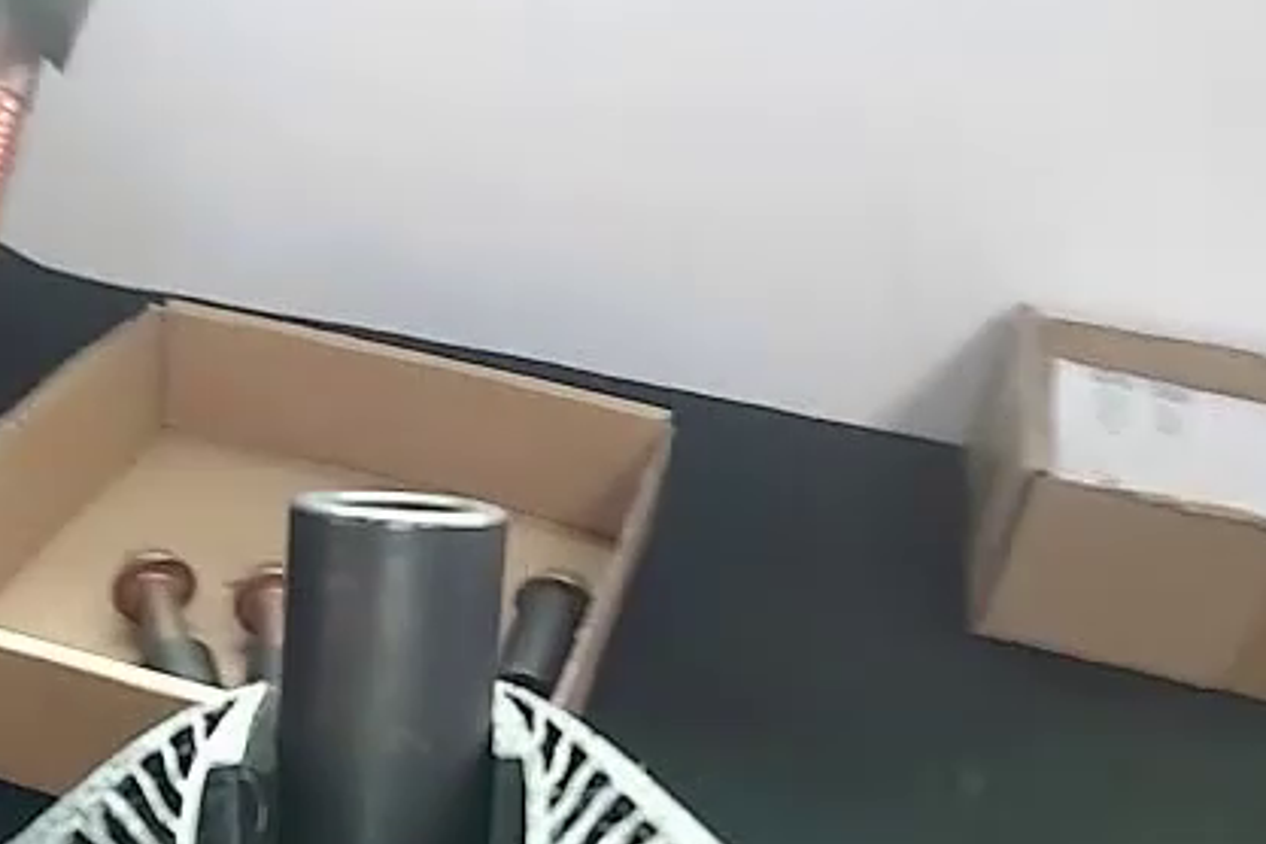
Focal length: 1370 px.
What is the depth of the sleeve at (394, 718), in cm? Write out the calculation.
Real size ≈ 1.8 cm
Endpoints: (281, 711), (487, 725)
Size in pixels = √((487 - 281)² + (725 - 711)²) = 206 px
Depth = focal length · real size / size in pixels = 1370 · 1.8 / 206 = 12.0 cm
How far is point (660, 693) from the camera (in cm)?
34.2
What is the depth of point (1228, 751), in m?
0.341
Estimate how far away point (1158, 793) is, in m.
0.327
